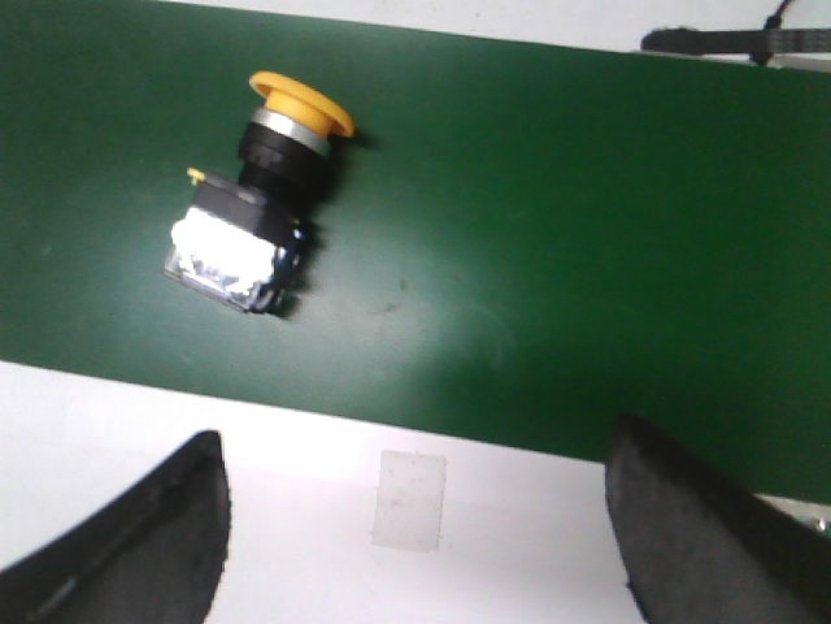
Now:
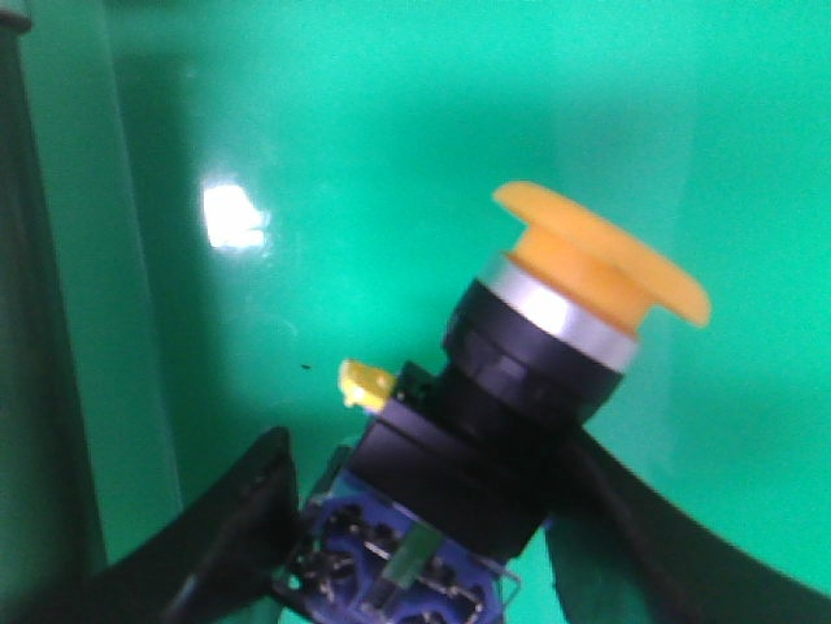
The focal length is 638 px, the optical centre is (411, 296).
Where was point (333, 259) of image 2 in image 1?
out of view
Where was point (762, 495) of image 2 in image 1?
out of view
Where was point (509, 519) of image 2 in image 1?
moved
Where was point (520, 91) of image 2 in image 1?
out of view
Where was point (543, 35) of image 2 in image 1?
out of view
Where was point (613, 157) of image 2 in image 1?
out of view
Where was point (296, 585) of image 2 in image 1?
on the gripper
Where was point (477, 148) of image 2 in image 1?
out of view
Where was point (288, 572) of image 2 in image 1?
on the gripper
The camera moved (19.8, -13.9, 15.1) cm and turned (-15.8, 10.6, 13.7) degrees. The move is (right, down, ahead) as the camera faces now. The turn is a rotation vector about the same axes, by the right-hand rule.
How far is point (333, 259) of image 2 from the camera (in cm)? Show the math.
In image 1: out of view, so can't triangulate
Depth by eye: about 15.7 cm
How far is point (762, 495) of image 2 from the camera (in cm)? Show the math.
In image 1: out of view, so can't triangulate
Depth by eye: about 18.2 cm
